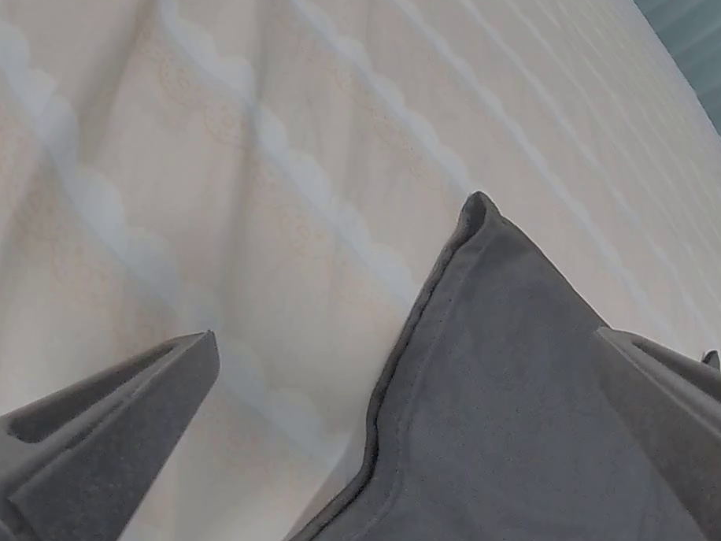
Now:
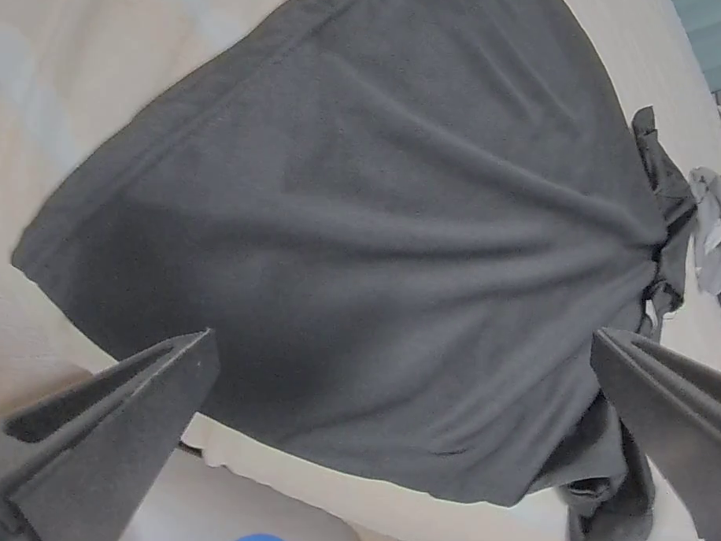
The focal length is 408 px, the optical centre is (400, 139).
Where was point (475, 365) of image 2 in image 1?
out of view
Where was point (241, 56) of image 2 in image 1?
out of view
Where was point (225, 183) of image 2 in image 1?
out of view
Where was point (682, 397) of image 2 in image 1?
on the gripper
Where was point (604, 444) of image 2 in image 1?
out of view
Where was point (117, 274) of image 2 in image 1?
out of view
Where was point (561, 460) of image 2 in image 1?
out of view
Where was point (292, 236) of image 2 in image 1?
out of view
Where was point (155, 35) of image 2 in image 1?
out of view
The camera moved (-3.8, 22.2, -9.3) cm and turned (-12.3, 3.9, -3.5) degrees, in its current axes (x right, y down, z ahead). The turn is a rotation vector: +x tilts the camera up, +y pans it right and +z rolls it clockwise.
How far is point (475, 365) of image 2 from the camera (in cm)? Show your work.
Same point in image 1: out of view, so can't triangulate
Depth by eye ≈ 19.7 cm
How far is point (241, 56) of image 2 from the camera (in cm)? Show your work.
Same point in image 1: out of view, so can't triangulate
Depth by eye ≈ 15.0 cm
